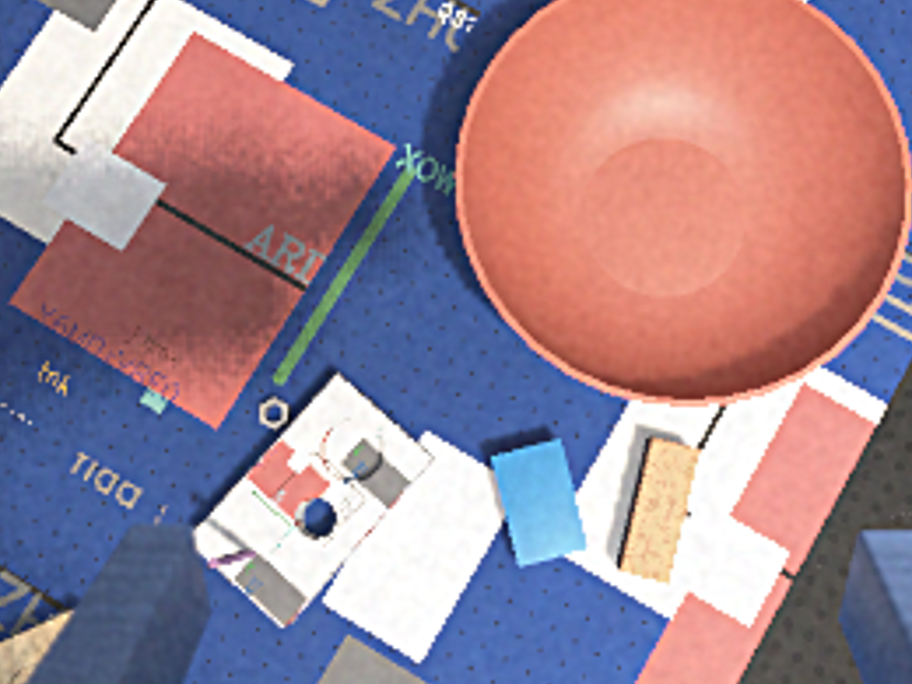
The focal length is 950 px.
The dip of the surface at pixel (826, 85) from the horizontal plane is 62°.
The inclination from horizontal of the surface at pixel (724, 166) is 5°.
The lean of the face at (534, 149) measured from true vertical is 48°.
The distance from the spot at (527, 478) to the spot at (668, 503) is 6.4 centimetres.
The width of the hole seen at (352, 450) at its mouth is 2.9 centimetres.
